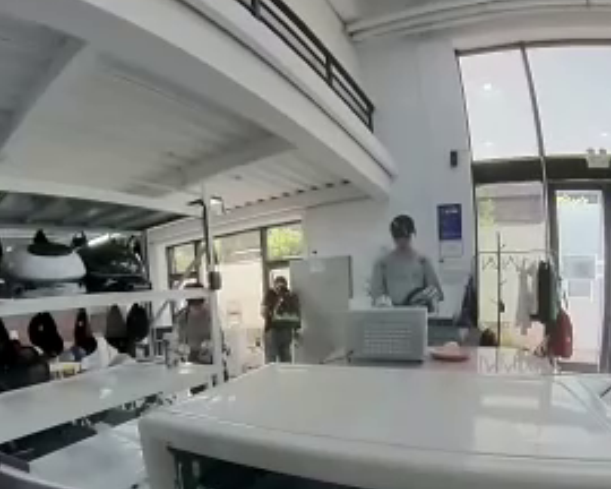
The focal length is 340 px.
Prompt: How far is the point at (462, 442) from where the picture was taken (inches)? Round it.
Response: Around 7 inches.

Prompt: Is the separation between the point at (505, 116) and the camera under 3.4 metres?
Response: No.

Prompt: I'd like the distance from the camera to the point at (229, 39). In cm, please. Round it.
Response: Around 213 centimetres.

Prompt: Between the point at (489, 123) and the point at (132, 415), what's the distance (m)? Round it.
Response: Around 5.31 metres.

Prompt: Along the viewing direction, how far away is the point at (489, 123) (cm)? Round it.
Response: Around 454 centimetres.

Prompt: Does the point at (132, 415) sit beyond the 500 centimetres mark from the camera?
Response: No.

